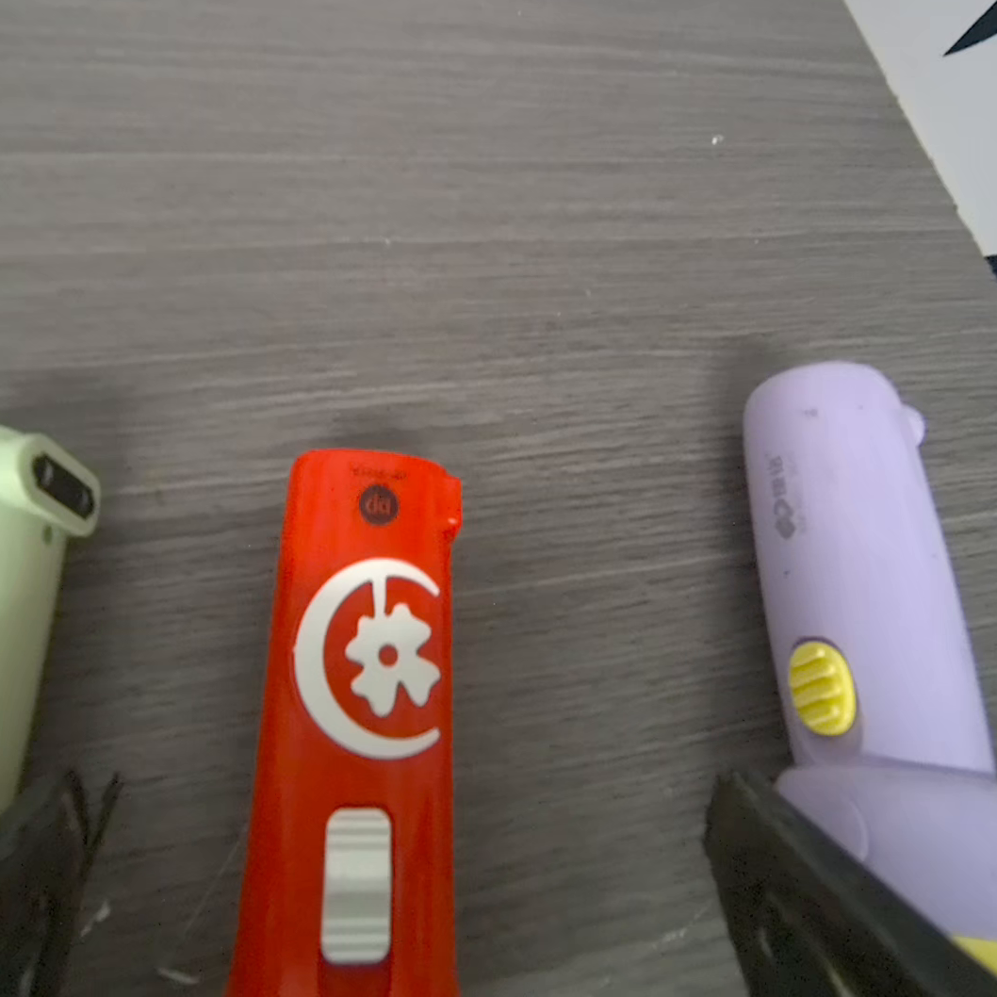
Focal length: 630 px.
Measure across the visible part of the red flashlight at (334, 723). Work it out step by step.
Physical size ≈ 3.2 cm
Opposite edges: (262, 723), (451, 723)
Size in pixels = 451 - 262 = 189 px
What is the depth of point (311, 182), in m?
0.190
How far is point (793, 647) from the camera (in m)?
0.137
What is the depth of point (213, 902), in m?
0.120
